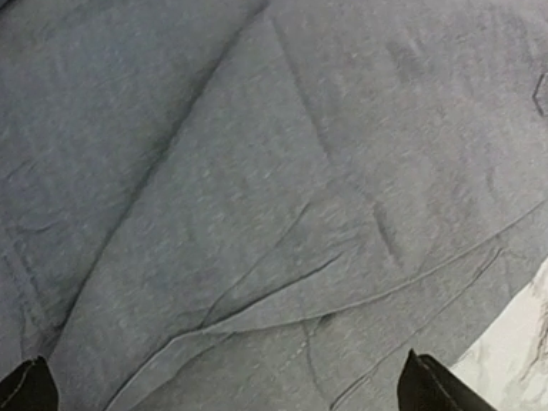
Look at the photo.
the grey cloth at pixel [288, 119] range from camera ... 22 centimeters
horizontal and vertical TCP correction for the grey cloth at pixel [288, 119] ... right: 3 centimeters, up: 0 centimeters
